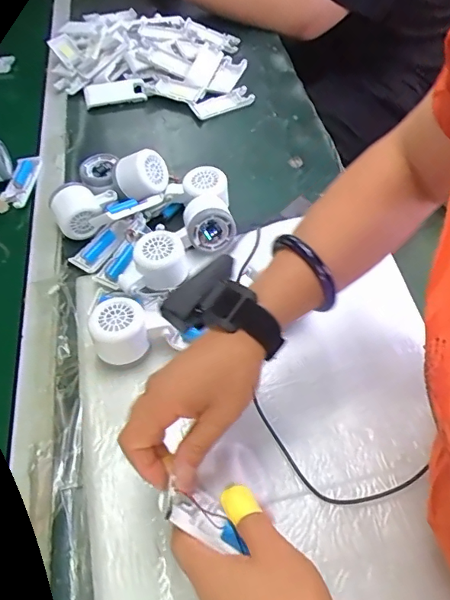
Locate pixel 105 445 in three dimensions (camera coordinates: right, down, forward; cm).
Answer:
(-11.5, 13.9, 46.1)

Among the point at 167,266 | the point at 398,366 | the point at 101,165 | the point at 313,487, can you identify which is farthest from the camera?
the point at 101,165

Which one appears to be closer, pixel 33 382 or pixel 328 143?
pixel 33 382

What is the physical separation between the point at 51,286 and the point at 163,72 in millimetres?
462

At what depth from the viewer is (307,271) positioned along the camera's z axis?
0.358 meters

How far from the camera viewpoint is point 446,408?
219 millimetres

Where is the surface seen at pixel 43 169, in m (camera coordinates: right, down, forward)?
(-0.271, -0.194, 0.716)

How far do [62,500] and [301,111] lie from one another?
644mm

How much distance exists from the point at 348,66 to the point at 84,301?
0.756 m

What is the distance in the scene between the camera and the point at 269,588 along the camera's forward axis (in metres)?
0.271

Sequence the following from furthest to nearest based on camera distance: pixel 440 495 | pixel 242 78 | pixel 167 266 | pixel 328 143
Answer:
1. pixel 242 78
2. pixel 328 143
3. pixel 167 266
4. pixel 440 495

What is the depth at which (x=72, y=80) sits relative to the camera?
86.2cm

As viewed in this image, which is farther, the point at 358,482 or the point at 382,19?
the point at 382,19

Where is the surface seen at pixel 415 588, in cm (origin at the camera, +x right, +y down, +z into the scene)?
(15.0, 22.7, 37.9)

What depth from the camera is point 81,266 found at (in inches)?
23.57

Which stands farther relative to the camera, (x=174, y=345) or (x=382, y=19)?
(x=382, y=19)

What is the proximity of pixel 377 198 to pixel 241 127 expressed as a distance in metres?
0.459

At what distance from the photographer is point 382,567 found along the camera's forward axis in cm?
39.0

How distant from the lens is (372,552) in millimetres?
398

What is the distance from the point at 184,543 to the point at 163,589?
0.115 m

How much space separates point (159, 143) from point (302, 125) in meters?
0.229

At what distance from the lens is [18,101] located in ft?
3.024

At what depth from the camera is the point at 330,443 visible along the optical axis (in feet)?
1.508
